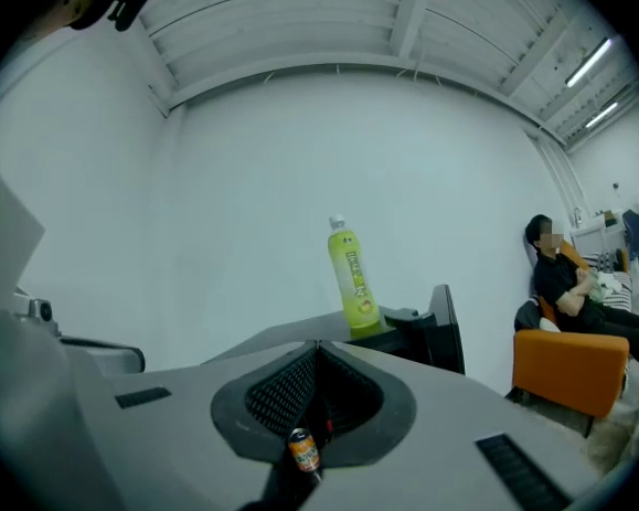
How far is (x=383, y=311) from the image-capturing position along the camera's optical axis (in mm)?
316

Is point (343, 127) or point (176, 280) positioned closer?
point (176, 280)

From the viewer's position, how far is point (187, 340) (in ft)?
1.853

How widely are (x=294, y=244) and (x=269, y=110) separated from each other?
0.929 metres

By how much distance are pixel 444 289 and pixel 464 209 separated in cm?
69.3

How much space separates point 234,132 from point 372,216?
3.075 feet

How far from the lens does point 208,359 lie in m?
0.555

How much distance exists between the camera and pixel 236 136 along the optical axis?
2.618ft

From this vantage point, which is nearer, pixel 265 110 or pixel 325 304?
pixel 325 304

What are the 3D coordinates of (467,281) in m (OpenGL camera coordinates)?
(0.722, -0.126, -0.654)

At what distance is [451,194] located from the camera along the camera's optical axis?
0.754 meters

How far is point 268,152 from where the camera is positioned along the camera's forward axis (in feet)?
2.519

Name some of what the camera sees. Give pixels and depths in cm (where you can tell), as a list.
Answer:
- small orange can [304,453]
- bottle [353,280]: 28.5 cm

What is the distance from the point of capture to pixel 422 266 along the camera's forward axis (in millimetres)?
665

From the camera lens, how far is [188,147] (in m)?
0.783

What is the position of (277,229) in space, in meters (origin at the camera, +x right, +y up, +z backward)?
(-0.176, 0.112, -0.683)

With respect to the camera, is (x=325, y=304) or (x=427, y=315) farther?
(x=325, y=304)

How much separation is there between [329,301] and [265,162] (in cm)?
72.8
